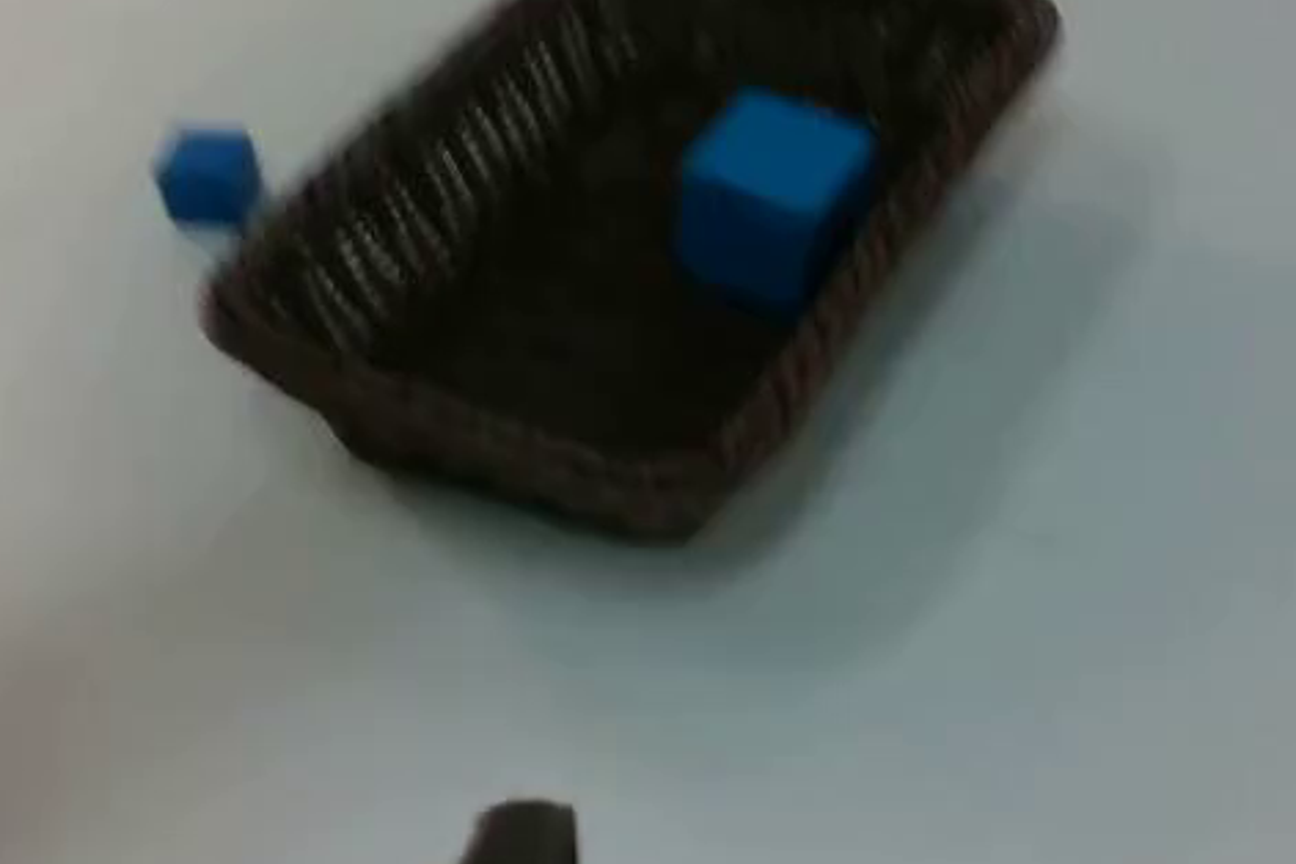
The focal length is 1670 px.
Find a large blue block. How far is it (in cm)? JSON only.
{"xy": [774, 199], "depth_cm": 53.5}
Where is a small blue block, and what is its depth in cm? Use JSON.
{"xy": [207, 174], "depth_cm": 62.8}
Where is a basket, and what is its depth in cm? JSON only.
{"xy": [625, 227], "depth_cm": 61.4}
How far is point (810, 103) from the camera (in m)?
0.660
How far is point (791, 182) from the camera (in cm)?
53.9
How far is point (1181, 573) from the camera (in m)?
0.496
